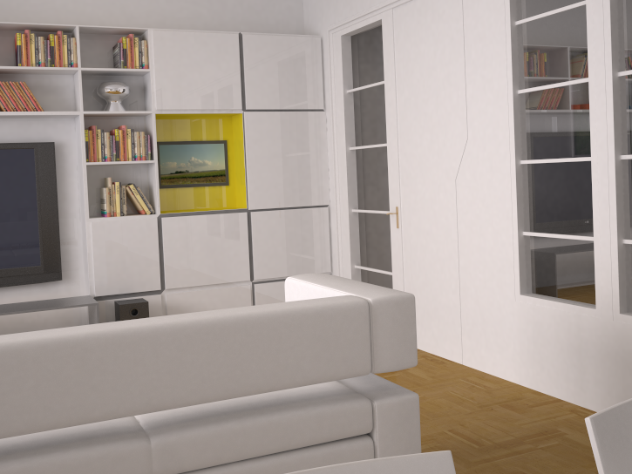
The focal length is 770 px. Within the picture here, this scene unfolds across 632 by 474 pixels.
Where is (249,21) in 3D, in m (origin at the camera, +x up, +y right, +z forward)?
(1.90, -0.58, 6.75)

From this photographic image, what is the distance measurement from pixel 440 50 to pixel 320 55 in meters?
1.84

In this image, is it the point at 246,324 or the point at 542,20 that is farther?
the point at 542,20

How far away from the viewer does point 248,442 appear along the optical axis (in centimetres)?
247

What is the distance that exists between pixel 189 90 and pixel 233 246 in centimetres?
131

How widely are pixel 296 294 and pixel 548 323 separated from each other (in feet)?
5.63

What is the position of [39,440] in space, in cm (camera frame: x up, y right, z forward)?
(-60, -82, 236)

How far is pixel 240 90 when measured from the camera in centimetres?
635

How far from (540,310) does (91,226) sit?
3432mm

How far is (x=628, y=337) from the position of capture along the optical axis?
3718 millimetres

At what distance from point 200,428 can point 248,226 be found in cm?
410

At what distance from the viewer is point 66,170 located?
6.13m

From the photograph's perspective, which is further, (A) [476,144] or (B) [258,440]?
(A) [476,144]

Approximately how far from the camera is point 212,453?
2.43 meters

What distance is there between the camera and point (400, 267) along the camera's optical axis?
5.68 m

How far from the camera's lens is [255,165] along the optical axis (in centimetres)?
644

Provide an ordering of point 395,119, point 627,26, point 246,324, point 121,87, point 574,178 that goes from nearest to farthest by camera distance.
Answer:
point 246,324
point 627,26
point 574,178
point 395,119
point 121,87

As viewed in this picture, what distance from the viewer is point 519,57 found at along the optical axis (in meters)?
4.34

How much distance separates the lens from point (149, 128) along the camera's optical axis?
20.4 ft

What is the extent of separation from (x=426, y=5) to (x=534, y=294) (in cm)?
207

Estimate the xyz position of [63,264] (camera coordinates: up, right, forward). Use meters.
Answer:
(-0.21, -1.98, 6.16)

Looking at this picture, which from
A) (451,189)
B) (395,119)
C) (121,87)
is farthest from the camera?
(121,87)

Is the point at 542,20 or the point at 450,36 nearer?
the point at 542,20
